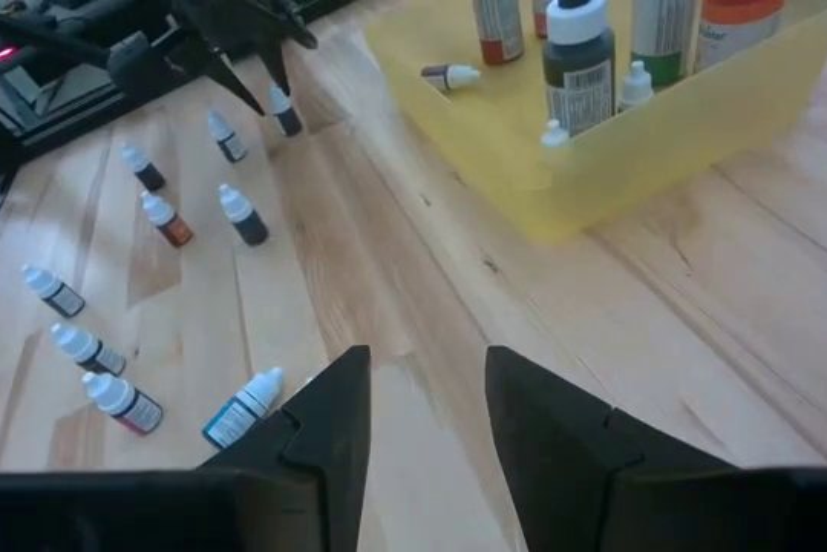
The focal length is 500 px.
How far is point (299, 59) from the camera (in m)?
0.583
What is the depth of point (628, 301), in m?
0.233
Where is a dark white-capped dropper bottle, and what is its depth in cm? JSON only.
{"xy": [235, 201], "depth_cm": 33.6}
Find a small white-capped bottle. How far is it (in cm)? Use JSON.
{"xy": [48, 285], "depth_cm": 35.8}
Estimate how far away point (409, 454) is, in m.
0.219
